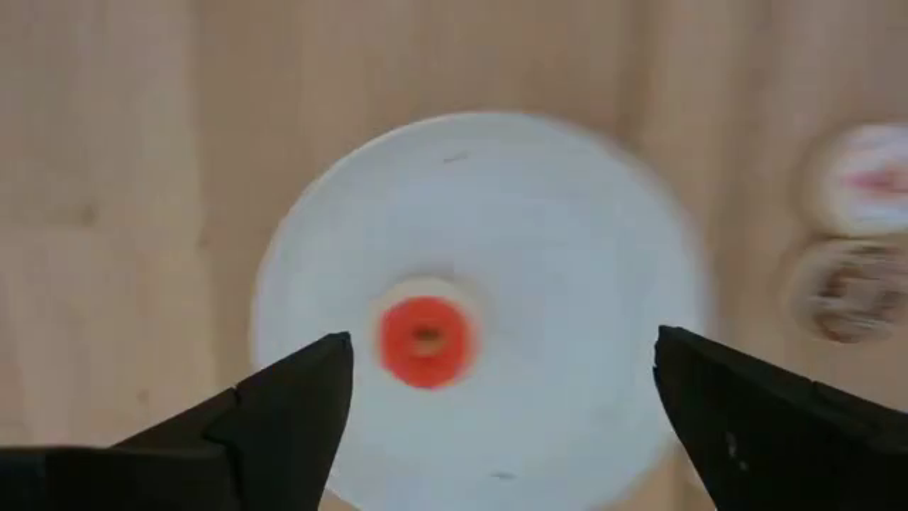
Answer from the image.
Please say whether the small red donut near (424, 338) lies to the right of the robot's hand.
no

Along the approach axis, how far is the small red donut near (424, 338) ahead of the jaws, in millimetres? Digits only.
81

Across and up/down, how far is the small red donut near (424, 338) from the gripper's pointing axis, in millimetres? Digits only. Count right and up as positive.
-25, -46

